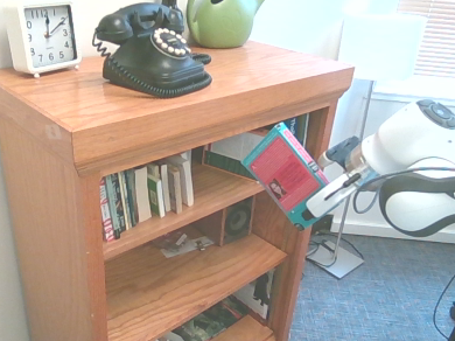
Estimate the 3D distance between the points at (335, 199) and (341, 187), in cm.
2.6
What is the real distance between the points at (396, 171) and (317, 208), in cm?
14.2
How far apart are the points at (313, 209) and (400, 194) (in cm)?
18.3
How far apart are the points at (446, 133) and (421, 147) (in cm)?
3.9
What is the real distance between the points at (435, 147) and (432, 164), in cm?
2.6
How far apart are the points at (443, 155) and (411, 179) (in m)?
0.092
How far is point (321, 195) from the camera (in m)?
0.824
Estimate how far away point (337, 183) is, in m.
0.815
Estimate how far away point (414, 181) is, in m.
0.675
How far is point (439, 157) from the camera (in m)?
0.730
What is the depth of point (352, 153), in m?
0.828
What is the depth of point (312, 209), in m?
0.846
